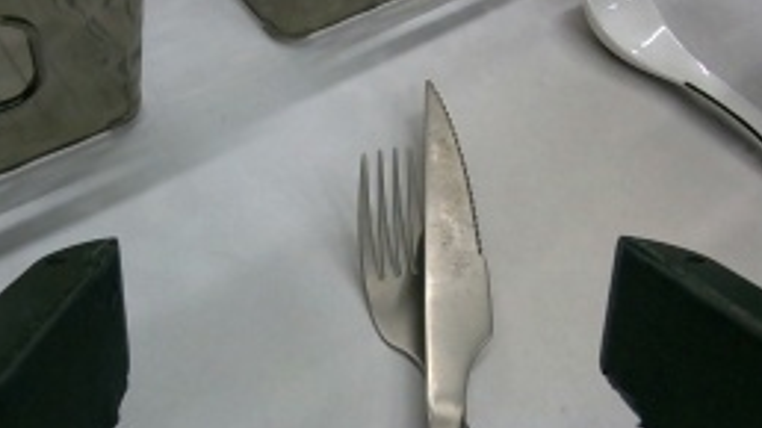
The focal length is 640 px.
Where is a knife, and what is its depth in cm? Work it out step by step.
Position in the image: (456, 278)
Edges: (428, 332), (490, 332)
Apparent size = 490 - 428 = 62 px
Real size ≈ 1.9 cm
Distance from the camera = focal length · real size / apparent size = 640 · 1.9 / 62 = 19.6 cm
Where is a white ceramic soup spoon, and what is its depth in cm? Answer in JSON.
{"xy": [621, 13], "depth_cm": 27.9}
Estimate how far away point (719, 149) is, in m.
0.272
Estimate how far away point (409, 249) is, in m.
0.207
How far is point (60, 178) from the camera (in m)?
0.197
